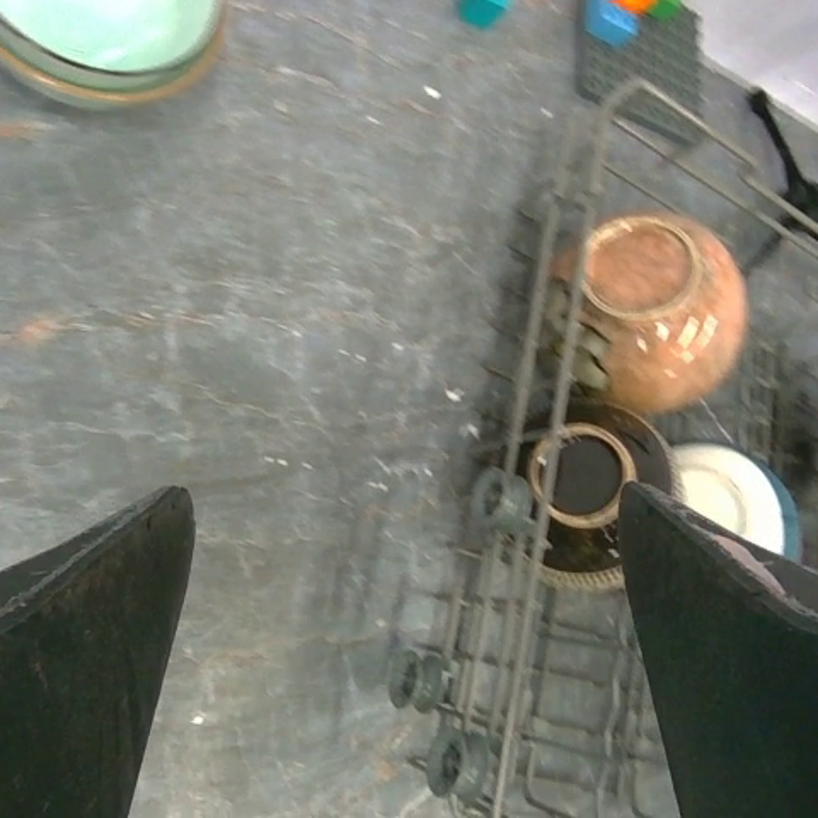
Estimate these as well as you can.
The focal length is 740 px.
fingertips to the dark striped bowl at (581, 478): 25 cm
